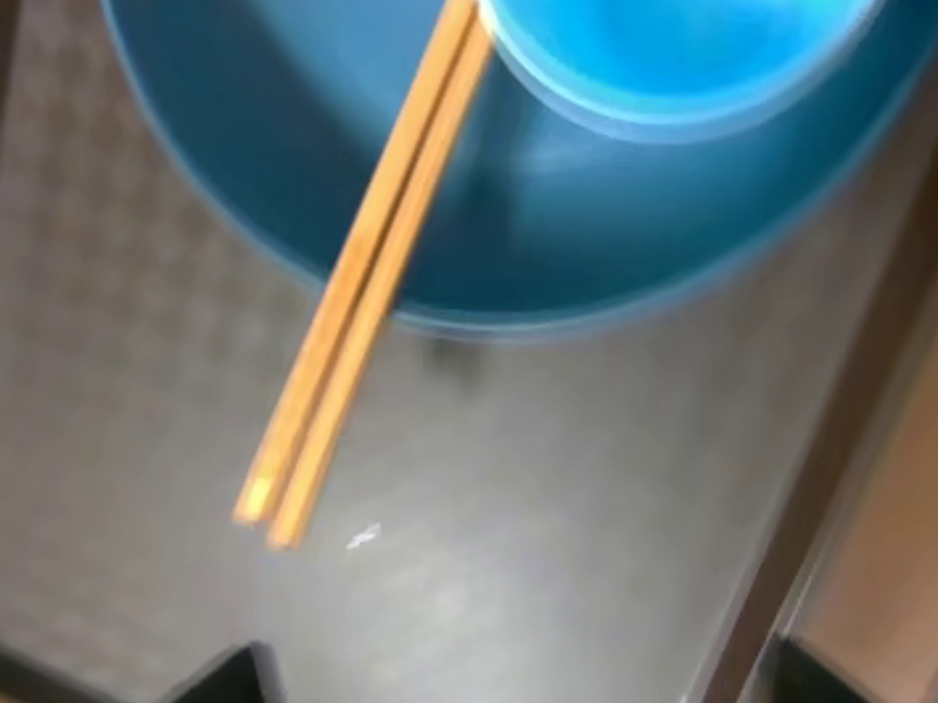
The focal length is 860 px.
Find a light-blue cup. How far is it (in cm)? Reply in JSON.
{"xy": [690, 25], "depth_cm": 22.0}
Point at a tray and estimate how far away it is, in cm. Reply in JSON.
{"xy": [453, 588], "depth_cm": 27.7}
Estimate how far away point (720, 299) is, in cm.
24.0
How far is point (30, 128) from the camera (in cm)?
27.7
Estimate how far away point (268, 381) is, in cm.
27.6
